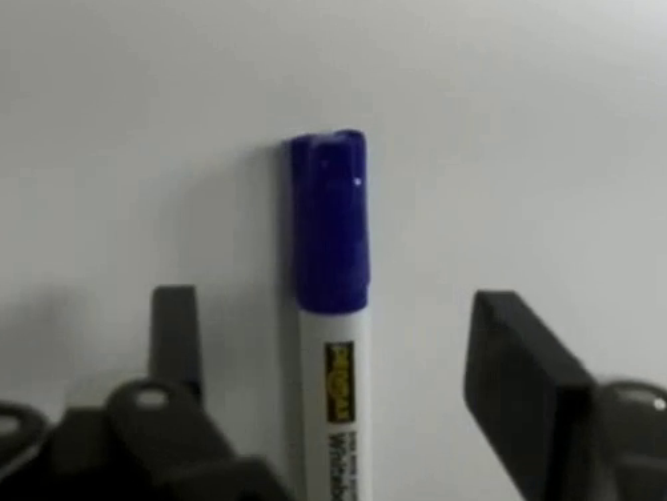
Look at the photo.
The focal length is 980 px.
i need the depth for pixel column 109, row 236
7.0 in

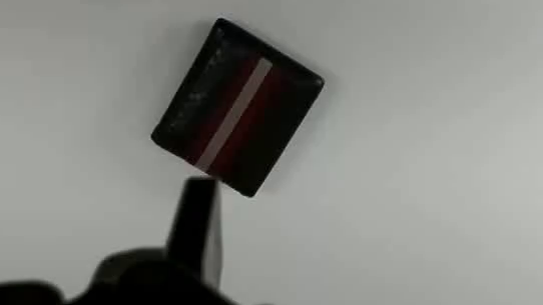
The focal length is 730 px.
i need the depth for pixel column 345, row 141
21.6 in

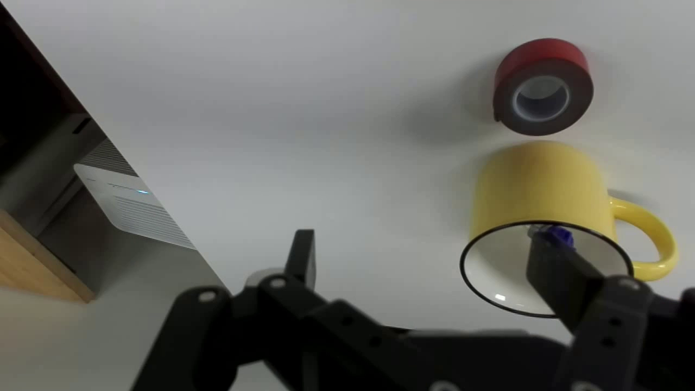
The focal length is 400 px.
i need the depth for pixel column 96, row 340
37.2 in

